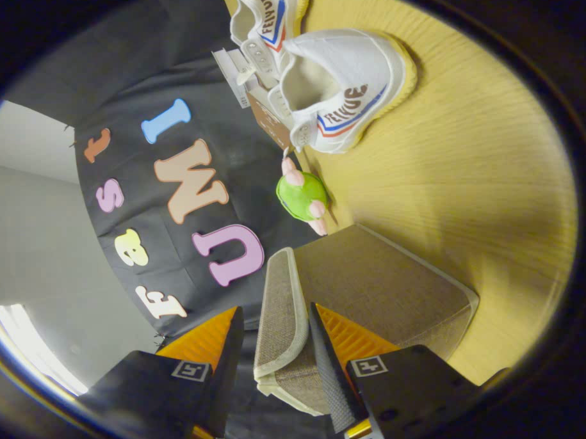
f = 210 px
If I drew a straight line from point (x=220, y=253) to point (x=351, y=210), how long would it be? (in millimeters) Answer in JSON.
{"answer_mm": 777}
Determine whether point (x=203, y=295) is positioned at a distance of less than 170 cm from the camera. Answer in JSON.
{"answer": true}
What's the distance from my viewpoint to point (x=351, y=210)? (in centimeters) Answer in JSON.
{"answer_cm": 38.5}
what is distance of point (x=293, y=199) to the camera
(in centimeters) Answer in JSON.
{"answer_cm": 48.5}
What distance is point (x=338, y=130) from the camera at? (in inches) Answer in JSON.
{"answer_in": 7.4}
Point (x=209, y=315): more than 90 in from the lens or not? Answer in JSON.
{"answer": false}
